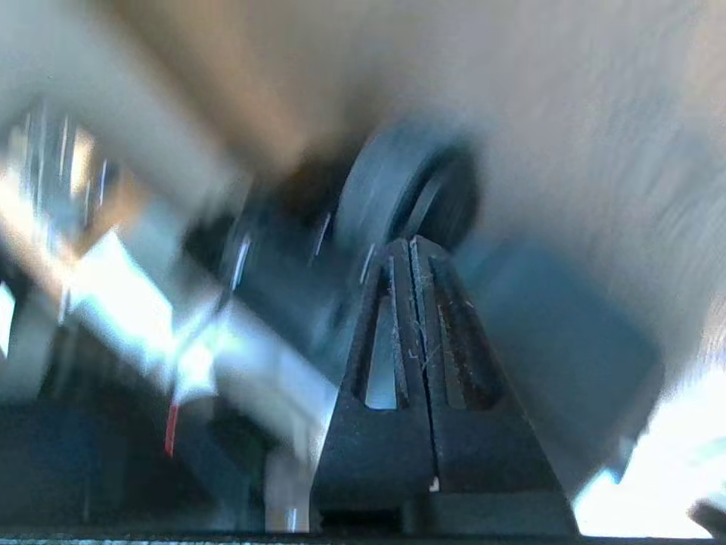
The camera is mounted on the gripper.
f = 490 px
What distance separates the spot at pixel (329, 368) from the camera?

I'd say 34.1 cm.

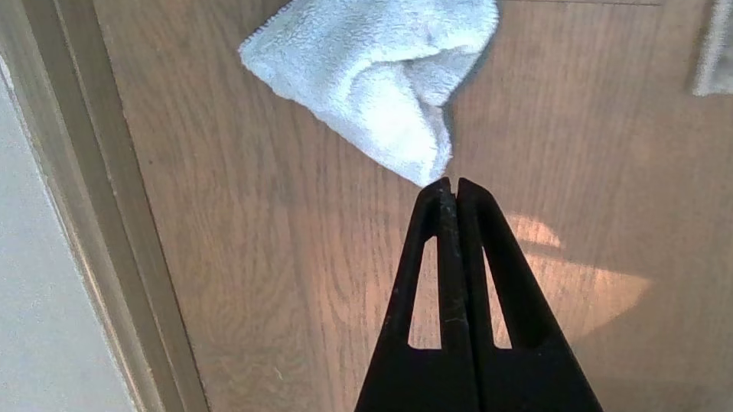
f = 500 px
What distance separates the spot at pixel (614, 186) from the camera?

I'd say 35.6 cm.

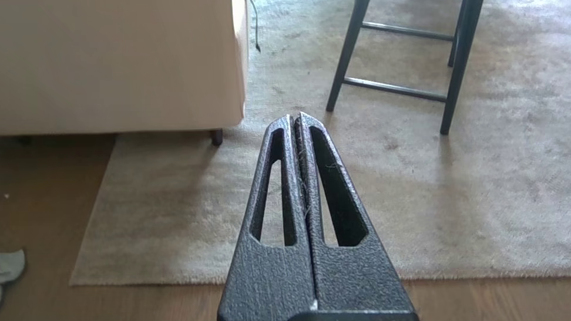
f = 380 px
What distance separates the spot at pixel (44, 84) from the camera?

I'd say 89.3 cm.

